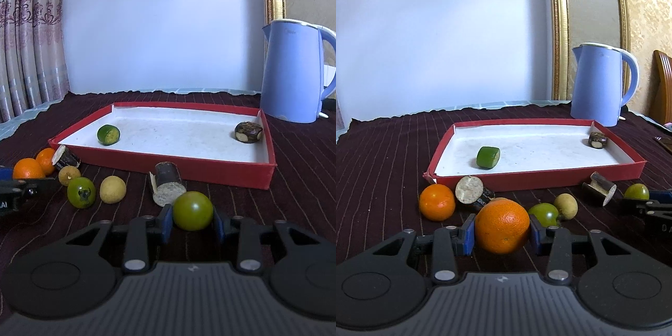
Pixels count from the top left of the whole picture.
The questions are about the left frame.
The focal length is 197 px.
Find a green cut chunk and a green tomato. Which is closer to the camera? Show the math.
Green cut chunk: at (109, 135), depth ≈ 29.4 cm
Green tomato: at (193, 211), depth ≈ 12.8 cm
Comparison: 12.8 < 29.4
Closer: green tomato
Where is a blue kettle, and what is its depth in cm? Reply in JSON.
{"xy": [294, 72], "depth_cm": 35.1}
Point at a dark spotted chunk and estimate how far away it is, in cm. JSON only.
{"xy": [248, 132], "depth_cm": 28.6}
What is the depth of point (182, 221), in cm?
12.9
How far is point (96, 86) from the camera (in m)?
1.05
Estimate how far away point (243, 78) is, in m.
0.83
